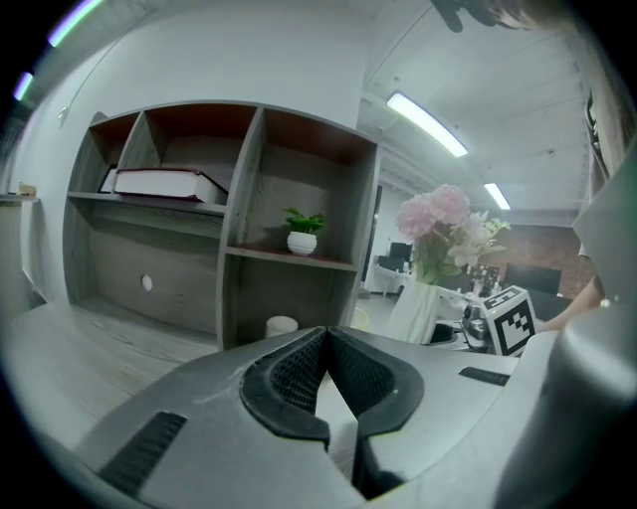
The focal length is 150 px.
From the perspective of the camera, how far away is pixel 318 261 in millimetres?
277

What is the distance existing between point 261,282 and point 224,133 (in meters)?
0.407

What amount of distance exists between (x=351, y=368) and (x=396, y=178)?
389.7cm

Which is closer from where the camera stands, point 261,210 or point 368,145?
point 368,145

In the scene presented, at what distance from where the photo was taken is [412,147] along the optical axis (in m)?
1.898

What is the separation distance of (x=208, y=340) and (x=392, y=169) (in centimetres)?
367.4

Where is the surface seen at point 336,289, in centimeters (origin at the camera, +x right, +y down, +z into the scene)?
(4.2, 9.1, 37.6)

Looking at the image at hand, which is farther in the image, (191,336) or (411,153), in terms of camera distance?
(411,153)

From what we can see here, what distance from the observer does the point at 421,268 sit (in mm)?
176

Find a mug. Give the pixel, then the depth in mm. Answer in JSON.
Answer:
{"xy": [282, 325], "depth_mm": 360}

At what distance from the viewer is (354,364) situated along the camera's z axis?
0.073m

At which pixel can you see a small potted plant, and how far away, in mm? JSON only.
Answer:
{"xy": [303, 234], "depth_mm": 305}

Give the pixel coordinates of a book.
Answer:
[160,183]

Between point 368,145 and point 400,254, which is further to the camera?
point 400,254

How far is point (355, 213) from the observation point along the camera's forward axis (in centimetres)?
34.4

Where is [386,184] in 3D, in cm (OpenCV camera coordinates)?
(158.8, -168.6, 325.3)

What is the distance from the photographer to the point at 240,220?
0.286 m

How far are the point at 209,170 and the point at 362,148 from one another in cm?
38.6

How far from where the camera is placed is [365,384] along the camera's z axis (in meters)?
0.061

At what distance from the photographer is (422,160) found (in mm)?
2127
